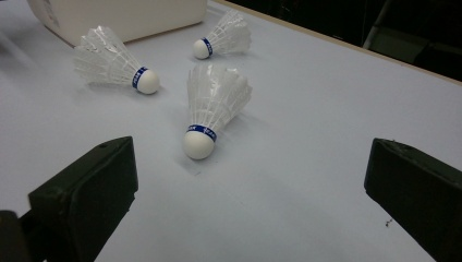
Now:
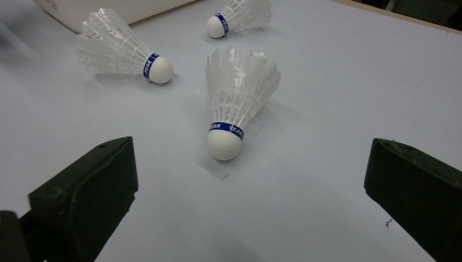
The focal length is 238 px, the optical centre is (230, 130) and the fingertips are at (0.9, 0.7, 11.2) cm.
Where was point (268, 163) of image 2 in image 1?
[237, 163]
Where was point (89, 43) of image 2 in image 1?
[86, 54]
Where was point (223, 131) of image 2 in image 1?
[198, 132]
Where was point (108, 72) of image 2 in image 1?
[100, 81]
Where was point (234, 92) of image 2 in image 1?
[210, 100]
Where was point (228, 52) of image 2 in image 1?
[206, 67]
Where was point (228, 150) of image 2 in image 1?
[201, 149]
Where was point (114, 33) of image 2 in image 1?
[109, 47]
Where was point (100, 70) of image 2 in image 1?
[93, 79]
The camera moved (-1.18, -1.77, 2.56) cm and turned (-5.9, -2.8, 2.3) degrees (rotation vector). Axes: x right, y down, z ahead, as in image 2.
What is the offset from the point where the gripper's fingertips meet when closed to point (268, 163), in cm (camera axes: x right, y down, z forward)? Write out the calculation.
Match in image 1: (237, 163)
Lens distortion: small
With the camera's turn undone = (237, 163) rotated by (5.9, 2.8, -2.3) degrees = (249, 138)
Parallax in y = 138 - 163 = -25 px
Pixels from centre = 138 - 130 = 8 px
Depth = (focal length * move down - pixels from centre * move ahead) / parallax = (238 * (-1.77) - 8 * 2.56) / (-25) = (-421.26 - 20.48) / (-25) = -441.74 / (-25) = 17.7 cm
Right of the camera = (x - centre x) * depth / focal length = (268 - 230) * 17.7 / 238 = 2.8 cm
Down from the camera = (y - centre y) * depth / focal length = (163 - 130) * 17.7 / 238 = 2.5 cm
From the fingertips = (right, down, depth) - fingertips = (2.8, 2.5, 17.7) - (0.9, 0.7, 11.2) = (1.9, 1.8, 6.5) cm
If I closed now, would that point be between the fingertips? no
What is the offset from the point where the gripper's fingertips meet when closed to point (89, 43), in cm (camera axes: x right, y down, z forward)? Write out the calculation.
Match in image 1: (86, 54)
Lens distortion: small
With the camera's turn undone = (86, 54) rotated by (5.9, 2.8, -2.3) degrees = (93, 34)
Parallax in y = 34 - 43 = -9 px, too small to triangulate
Estimated depth: about 20.5 cm
Right of the camera: about -12.3 cm
Down from the camera: about -7.6 cm
From the fingertips = (right, down, depth) - fingertips = (-12.3, -7.6, 20.5) - (0.9, 0.7, 11.2) = (-13.2, -8.3, 9.3) cm
If I closed now, would that point be between the fingertips? no
